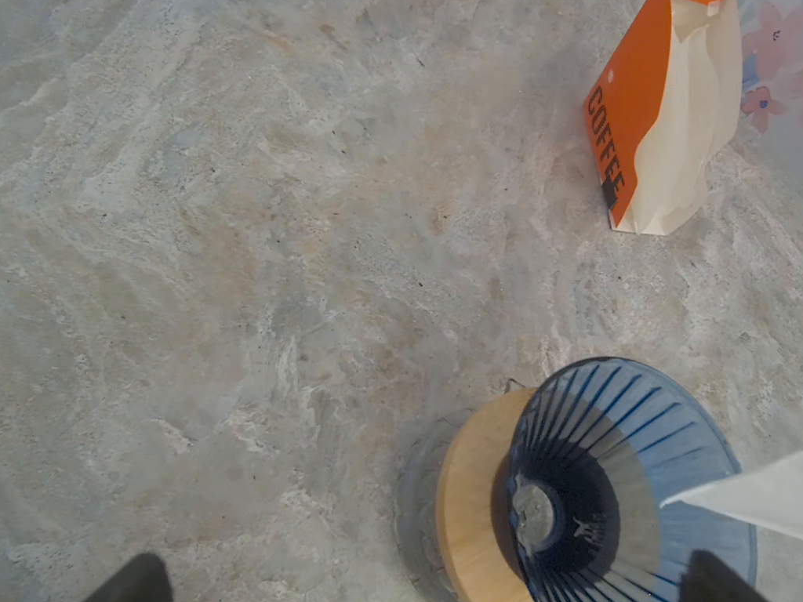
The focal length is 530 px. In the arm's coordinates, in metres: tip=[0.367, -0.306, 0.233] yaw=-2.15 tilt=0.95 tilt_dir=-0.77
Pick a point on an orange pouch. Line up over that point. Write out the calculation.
Orange pouch: at (634, 80)
Going straight down, the gripper lands at: (315, 567)
Offset right in the image ≈ 0.211 m
Offset up in the image ≈ 0.309 m
Image right, in the arm's axes = (cos(yaw), sin(yaw)) = (cos(-2.15), sin(-2.15)) = (-0.547, -0.837)
Image up, in the arm's axes = (-sin(yaw), cos(yaw)) = (0.837, -0.547)
Move = offset right × image right + offset up × image up = 0.211 × (-0.547, -0.837) + 0.309 × (0.837, -0.547) = (0.143, -0.346) m
Goal = tip + move = (0.367, -0.306) + (0.143, -0.346) = (0.510, -0.652) m
Distance to move = √(0.143² + (-0.346)²) = 0.374 m
Lined up before moving (within 0.02 m)? 0.374 ≥ 0.02, so no
